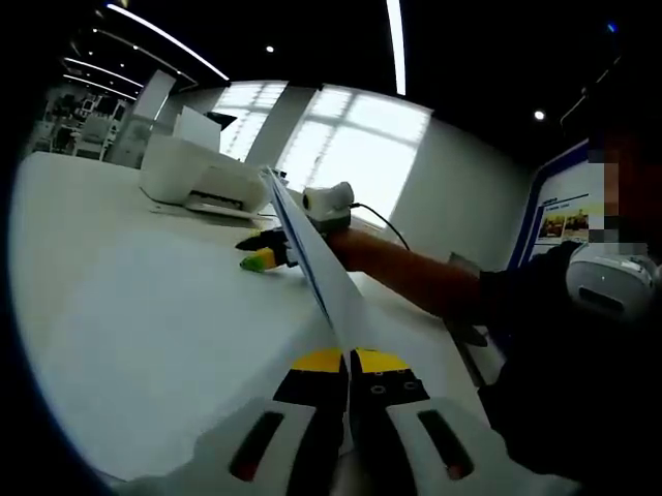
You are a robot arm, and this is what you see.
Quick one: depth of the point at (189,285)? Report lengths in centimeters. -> 17.3 centimeters
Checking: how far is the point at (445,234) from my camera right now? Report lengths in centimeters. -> 233.6 centimeters
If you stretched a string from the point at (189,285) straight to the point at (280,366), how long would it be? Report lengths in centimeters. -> 12.2 centimeters
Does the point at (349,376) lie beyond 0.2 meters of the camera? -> No
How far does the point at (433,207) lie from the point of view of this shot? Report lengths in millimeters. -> 2368 millimeters
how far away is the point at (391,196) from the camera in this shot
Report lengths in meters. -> 2.509 meters
